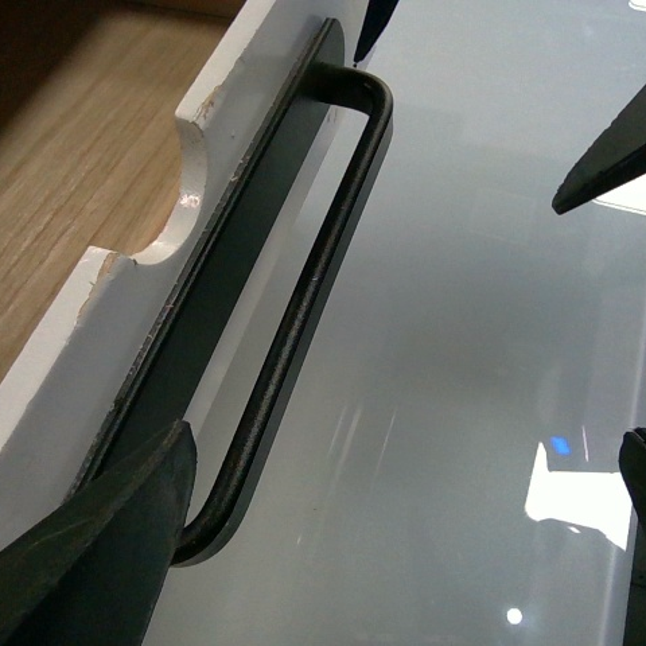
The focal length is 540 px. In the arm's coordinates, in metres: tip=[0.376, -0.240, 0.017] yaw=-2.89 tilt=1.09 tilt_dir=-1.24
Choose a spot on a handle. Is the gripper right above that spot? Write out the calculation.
Handle: at (318, 269)
Where the gripper would land: (421, 582)
Error right in the picture ≈ -0.022 m
Error up in the picture ≈ 0.055 m
Picture right, in the arm's axes = (cos(yaw), sin(yaw)) = (cos(-2.89), sin(-2.89)) = (-0.969, -0.249)
Picture up, in the arm's axes = (-sin(yaw), cos(yaw)) = (0.249, -0.969)
Move = error right · picture right + error up · picture up = -0.022 · (-0.969, -0.249) + 0.055 · (0.249, -0.969) = (0.035, -0.048) m
New position = tip + move = (0.376, -0.240) + (0.035, -0.048) = (0.411, -0.288) m
Distance to move = √(0.035² + (-0.048)²) = 0.059 m
Lined up (within 0.02 m)? 0.059 ≥ 0.02, so no
